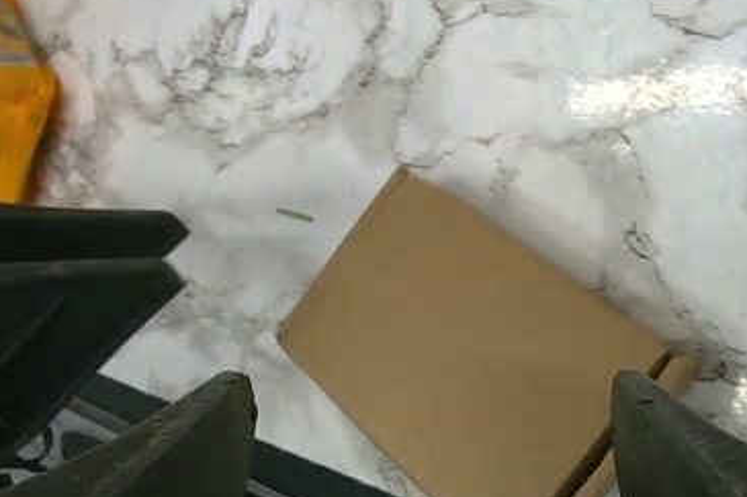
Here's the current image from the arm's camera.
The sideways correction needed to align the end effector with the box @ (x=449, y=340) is 0.2cm right.
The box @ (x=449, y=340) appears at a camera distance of 28.2cm.
